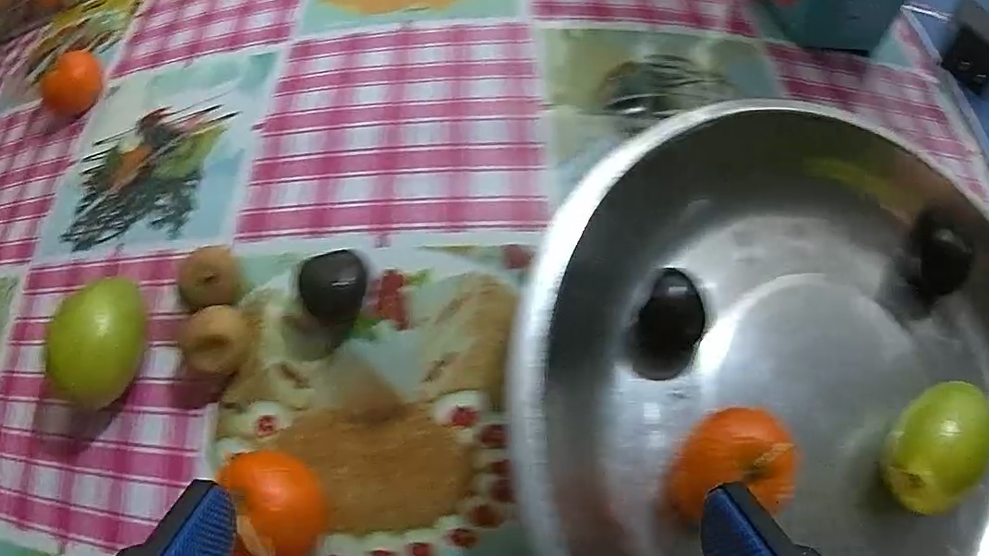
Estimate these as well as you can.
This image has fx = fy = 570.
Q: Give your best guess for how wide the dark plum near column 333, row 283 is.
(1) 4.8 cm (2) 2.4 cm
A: 2
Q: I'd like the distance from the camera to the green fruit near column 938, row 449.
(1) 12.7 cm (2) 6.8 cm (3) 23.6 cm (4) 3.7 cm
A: 1
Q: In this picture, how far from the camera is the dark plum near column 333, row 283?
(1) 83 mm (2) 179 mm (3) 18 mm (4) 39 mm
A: 2
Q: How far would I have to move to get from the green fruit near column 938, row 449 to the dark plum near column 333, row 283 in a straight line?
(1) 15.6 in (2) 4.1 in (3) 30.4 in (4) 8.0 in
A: 4
